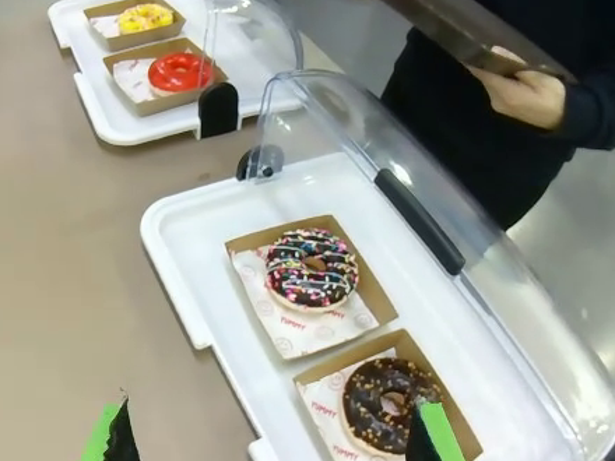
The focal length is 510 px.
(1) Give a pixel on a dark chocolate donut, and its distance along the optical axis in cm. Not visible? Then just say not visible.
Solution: (390,401), 43 centimeters
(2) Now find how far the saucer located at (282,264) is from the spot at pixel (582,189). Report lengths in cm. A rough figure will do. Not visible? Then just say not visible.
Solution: not visible
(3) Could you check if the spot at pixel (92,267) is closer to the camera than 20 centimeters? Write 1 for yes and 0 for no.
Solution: 0
